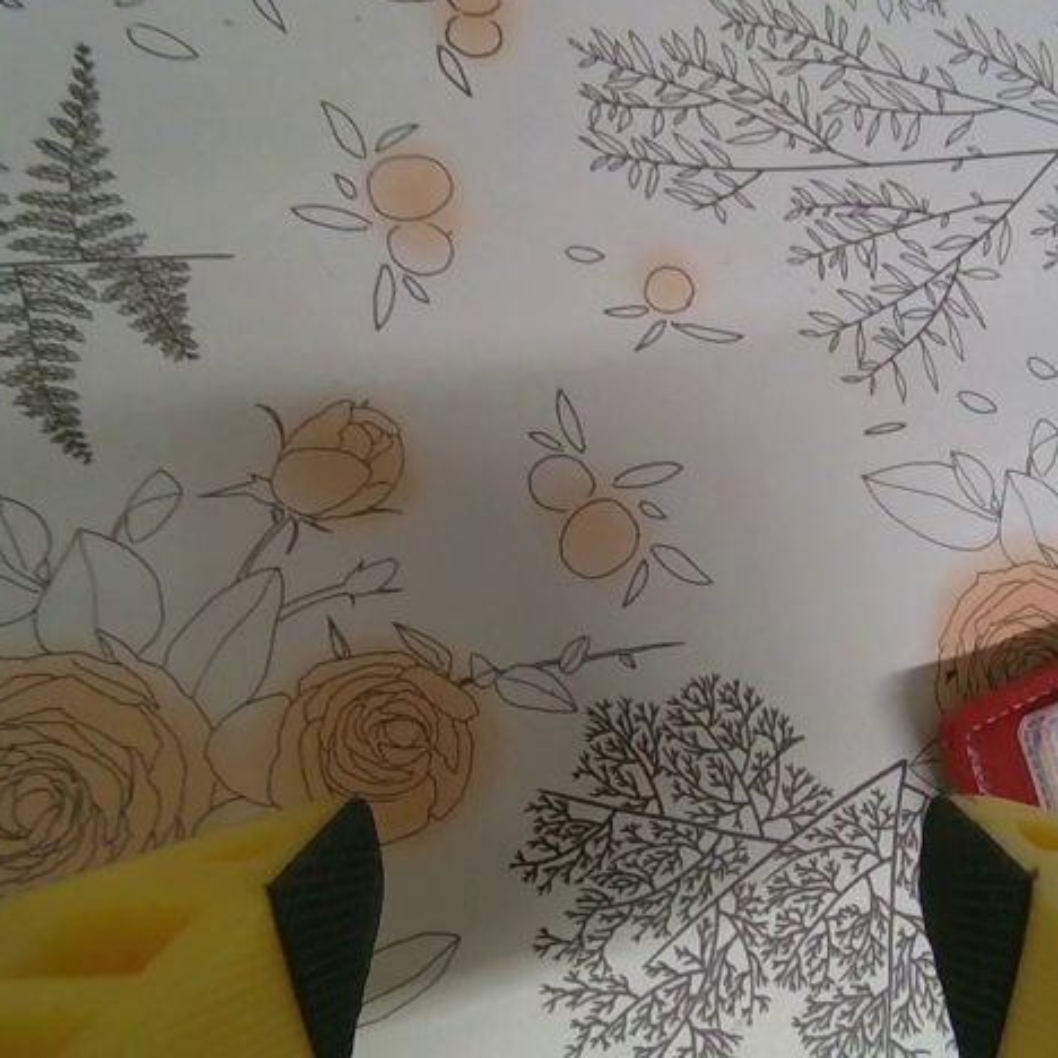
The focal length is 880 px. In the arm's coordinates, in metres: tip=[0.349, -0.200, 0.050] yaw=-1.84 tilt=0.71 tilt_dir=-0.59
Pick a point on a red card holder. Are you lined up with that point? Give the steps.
Red card holder: at (984, 758)
Spot straight below the gripper: (590, 806)
Offset right in the image ≈ 0.059 m
Offset up in the image ≈ 0.005 m
Image right, in the arm's axes = (cos(yaw), sin(yaw)) = (cos(-1.84), sin(-1.84)) = (-0.266, -0.964)
Image up, in the arm's axes = (-sin(yaw), cos(yaw)) = (0.964, -0.266)
Move = offset right × image right + offset up × image up = 0.059 × (-0.266, -0.964) + 0.005 × (0.964, -0.266) = (-0.011, -0.058) m
Goal = tip + move = (0.349, -0.200) + (-0.011, -0.058) = (0.338, -0.258) m
Distance to move = √((-0.011)² + (-0.058)²) = 0.059 m
Lined up (within 0.02 m)? 0.059 ≥ 0.02, so no
